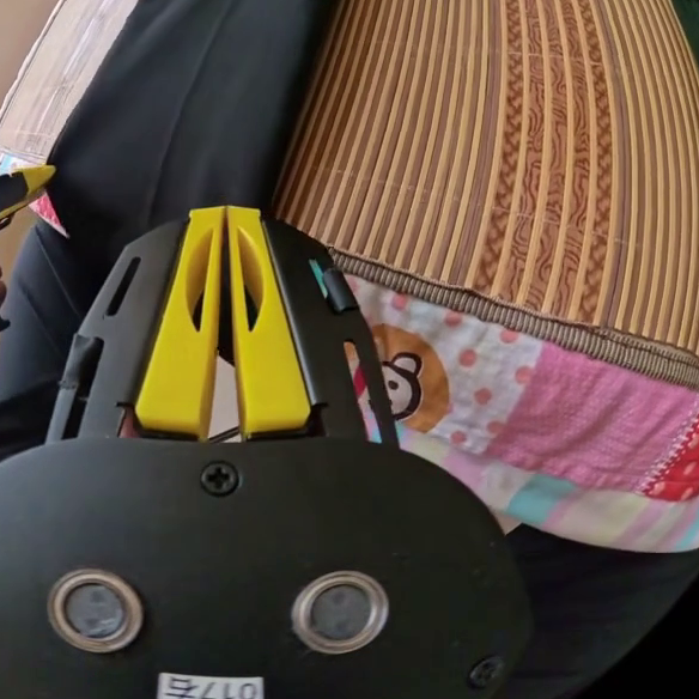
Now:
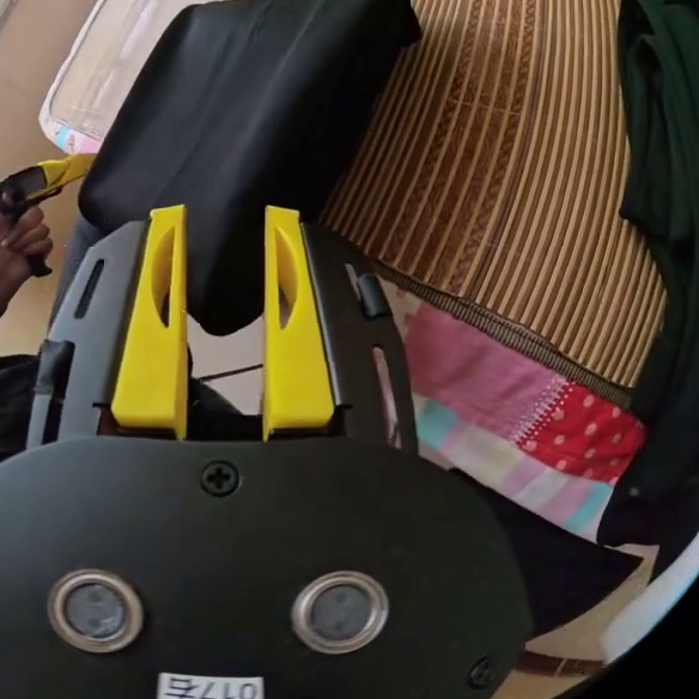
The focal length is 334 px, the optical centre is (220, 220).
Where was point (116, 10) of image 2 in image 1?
[64, 26]
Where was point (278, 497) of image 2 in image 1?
on the gripper
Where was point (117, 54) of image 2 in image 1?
[62, 70]
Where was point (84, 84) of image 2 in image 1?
[27, 107]
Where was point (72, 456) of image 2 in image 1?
on the gripper
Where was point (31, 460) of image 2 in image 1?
on the gripper
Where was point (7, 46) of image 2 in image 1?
out of view
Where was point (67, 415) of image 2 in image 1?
on the gripper
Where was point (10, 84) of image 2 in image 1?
out of view
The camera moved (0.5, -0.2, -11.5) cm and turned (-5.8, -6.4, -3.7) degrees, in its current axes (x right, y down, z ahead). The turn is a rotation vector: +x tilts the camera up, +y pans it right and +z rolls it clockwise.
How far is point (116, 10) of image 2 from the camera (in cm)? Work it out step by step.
In image 1: (64, 26)
Lens distortion: too large to triangulate
Depth by eye ≈ 90.5 cm
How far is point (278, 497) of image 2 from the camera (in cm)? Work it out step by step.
In image 1: it moves with the camera, so can't triangulate
Depth by eye ≈ 4.1 cm
